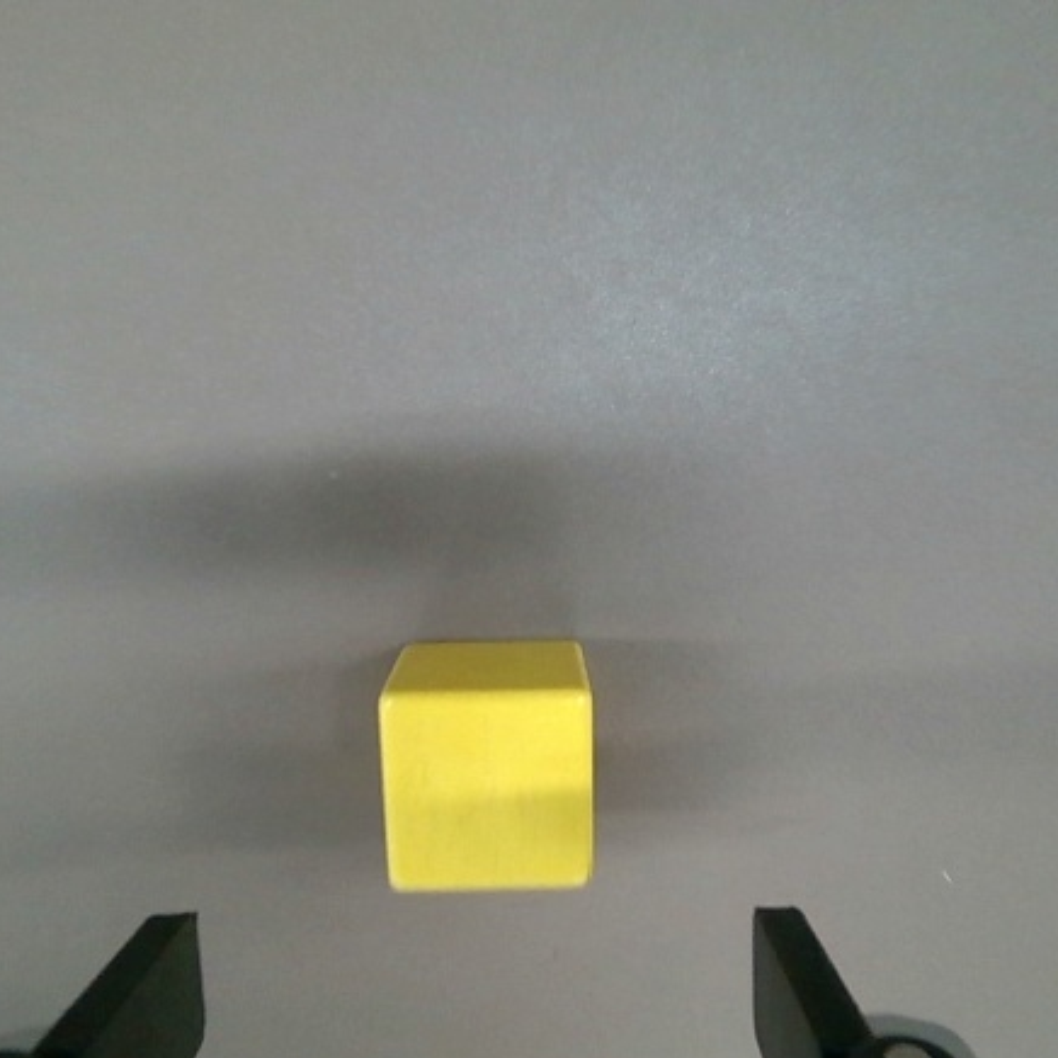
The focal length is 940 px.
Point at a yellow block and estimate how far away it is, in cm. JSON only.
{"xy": [481, 721], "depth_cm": 21.4}
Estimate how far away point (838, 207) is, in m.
0.23
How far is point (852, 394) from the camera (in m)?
0.24
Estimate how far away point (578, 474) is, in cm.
24.9
